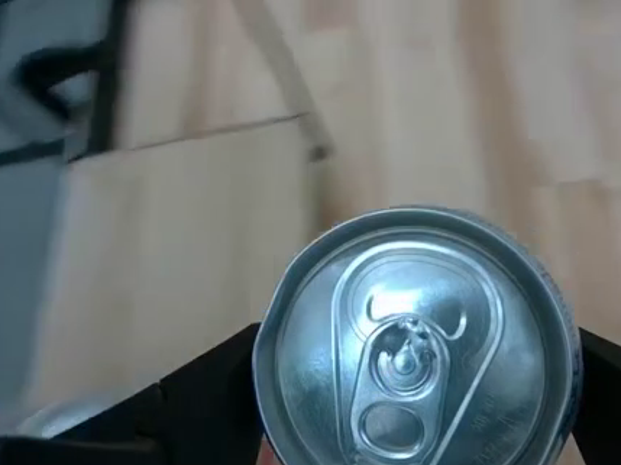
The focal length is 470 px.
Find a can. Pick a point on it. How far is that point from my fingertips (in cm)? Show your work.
Where the fingertips would meet: at (414, 348), depth: about 11.0 cm
Can: at (419, 349), depth: about 8.6 cm
Forward = object depth - fingertip depth = 8.6 - 11.0 = -2.4 cm
Right of the fingertips: about -0.1 cm
Down from the fingertips: about -0.4 cm
Straight-line distance = sqrt(forward^2 + right^2 + down^2) = sqrt((-2.4)^2 + (-0.1)^2 + (-0.4)^2) = 2.4 cm
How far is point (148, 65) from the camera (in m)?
0.46
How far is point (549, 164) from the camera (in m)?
0.34
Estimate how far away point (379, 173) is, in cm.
36.8
